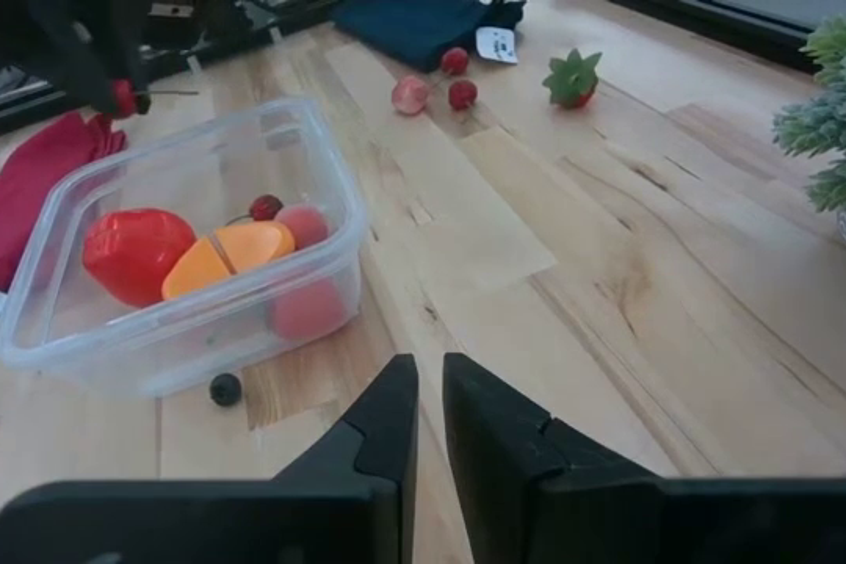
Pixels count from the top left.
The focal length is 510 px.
(1) If this image had been mistakenly mirrored left-to-right, on which side of the small dark berry located at (224, 389) would the strawberry located at (464, 88) appear, left or right?
Solution: left
(2) Would a robot that believes the pink berry located at (412, 93) is further right than the red pepper located at (137, 242) in this view be mistaken?
Solution: no
(3) In a left-right mirrored copy of the photo, which side of the red pepper located at (137, 242) is the pink berry located at (412, 93) on, right or left?
Solution: left
(4) Which way would you flick the strawberry located at (464, 88), left or right from the camera's view, to shrink its gap to the pink ball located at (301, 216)?
Solution: left
(5) Is the sign of range_to(the strawberry located at (464, 88)) minus range_to(the small dark berry located at (224, 389)) positive or negative?
Solution: positive
